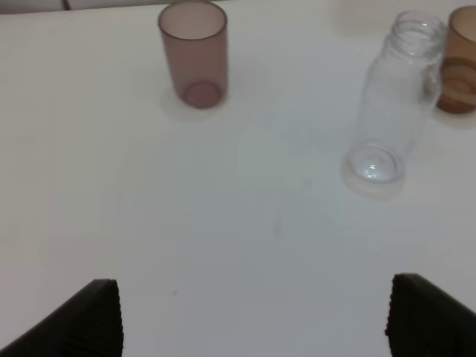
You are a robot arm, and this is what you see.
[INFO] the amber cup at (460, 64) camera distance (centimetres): 47.3
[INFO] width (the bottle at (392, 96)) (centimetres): 6.1
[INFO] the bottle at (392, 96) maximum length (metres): 0.170
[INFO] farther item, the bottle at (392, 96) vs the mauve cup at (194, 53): mauve cup
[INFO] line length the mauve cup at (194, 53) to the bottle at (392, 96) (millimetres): 197
